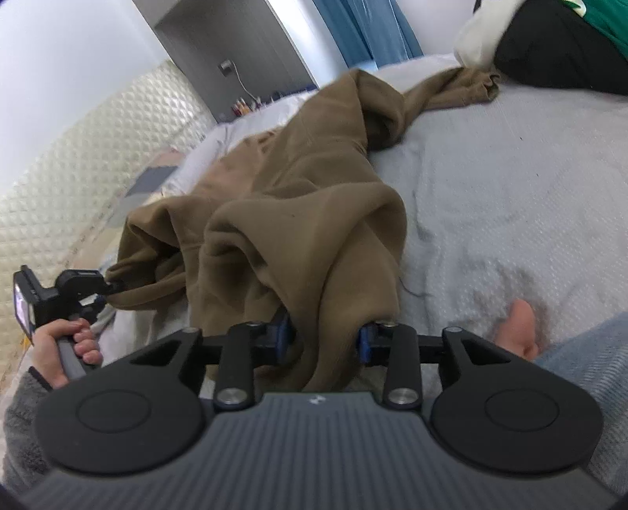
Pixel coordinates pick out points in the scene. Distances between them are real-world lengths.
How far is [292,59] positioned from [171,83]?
0.69 m

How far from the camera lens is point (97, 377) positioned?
54 millimetres

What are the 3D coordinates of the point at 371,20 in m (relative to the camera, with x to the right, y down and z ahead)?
(0.283, -1.240, 1.196)

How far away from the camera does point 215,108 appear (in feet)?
4.76

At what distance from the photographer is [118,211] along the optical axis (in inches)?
33.48

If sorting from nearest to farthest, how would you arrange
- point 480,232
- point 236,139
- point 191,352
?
point 191,352 → point 480,232 → point 236,139

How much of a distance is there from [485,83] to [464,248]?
0.35m

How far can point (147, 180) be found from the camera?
37.75 inches

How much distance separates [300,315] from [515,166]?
302mm

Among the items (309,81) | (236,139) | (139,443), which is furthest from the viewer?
(309,81)

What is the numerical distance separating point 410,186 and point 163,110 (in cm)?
134.2

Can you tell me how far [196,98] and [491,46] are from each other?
1485mm

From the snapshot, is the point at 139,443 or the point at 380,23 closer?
the point at 139,443

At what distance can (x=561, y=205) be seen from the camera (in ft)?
0.68

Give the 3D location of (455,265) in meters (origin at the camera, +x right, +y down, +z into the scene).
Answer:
(0.115, 0.013, 0.225)

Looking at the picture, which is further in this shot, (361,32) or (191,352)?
(361,32)

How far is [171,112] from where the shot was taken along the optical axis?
1.20 metres

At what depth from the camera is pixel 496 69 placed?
390 millimetres

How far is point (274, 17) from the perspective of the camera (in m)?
1.23

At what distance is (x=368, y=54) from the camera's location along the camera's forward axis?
1859 mm

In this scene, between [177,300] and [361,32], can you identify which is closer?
[177,300]

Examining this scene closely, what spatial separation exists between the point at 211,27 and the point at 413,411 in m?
1.99

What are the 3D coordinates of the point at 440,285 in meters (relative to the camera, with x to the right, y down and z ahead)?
(0.099, 0.028, 0.221)
